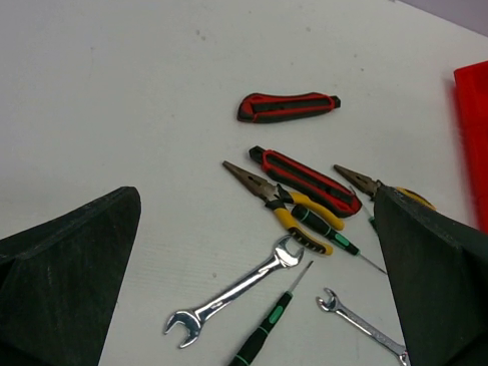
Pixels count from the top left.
> What's the fingertip-to-target distance if the target is the large wrench at (193, 317)?
It measures 27.7 cm.
> From the camera, how far is the green screwdriver at (240, 362)?
About 36.7 cm.
> Which way is the green screwdriver at (240, 362) from the fingertips, left or right, and how far?
Roughly 2.3 cm to the left.
